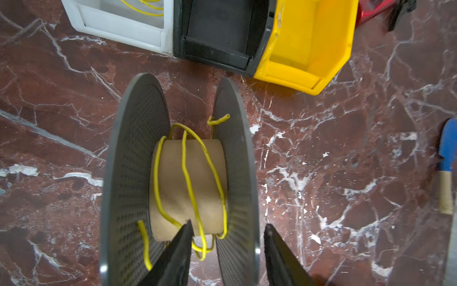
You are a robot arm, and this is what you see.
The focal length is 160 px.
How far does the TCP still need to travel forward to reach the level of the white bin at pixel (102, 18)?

Close to 7.0 inches.

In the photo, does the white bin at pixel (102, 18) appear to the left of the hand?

yes

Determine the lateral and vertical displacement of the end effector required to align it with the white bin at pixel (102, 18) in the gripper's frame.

It's 5.9 inches to the left and 5.0 inches up.

